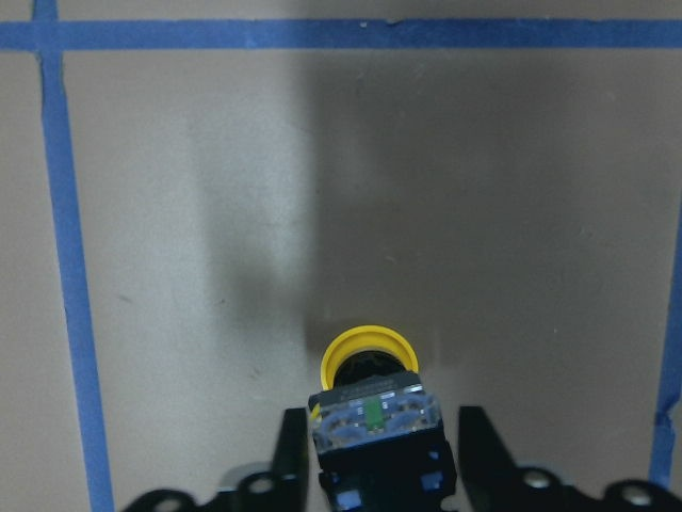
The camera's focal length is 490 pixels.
<question>What's the 3D distance pixel column 546, row 50 to pixel column 238, row 303 (cm)? Use a full sentence.</question>
<answer>Pixel column 546, row 50 and pixel column 238, row 303 are 15.2cm apart.</answer>
<question>Pixel column 296, row 321 is how far from the camera (cm)? Use a full sentence.</question>
<answer>The distance between the camera and pixel column 296, row 321 comes out to 20.1cm.</answer>
<question>Please report the distance between the lens and pixel column 238, row 303. (in cm) Use a full sentence.</question>
<answer>From where the picture was taken, pixel column 238, row 303 is about 19.8cm away.</answer>
<question>I need to know if pixel column 152, row 332 is closer than 43cm to the camera. Return a boolean.</question>
<answer>true</answer>
